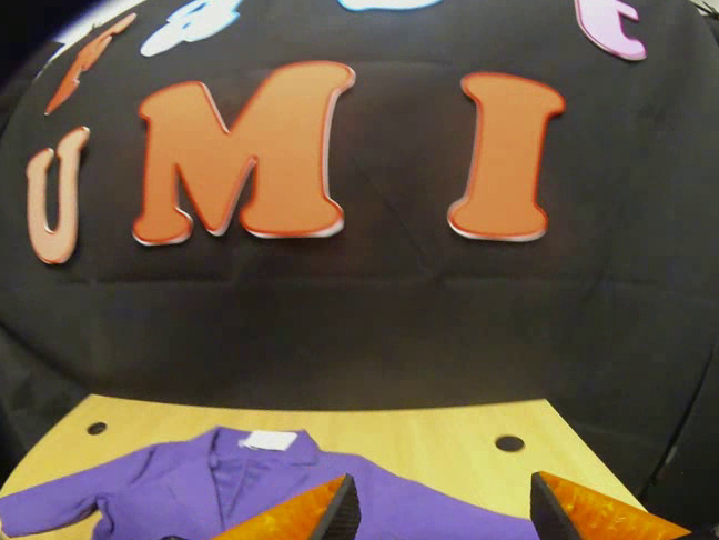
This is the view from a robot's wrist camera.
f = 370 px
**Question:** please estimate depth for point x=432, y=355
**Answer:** 60.4 centimeters.

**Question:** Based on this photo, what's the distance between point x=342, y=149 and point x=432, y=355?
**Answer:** 41.6 centimeters.

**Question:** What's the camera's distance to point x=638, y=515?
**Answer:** 5.9 centimeters.

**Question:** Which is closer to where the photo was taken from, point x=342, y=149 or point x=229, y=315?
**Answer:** Point x=342, y=149.

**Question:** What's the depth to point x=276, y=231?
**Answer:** 52.8 centimeters.

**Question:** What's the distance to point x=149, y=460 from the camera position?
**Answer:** 45.0 centimeters.

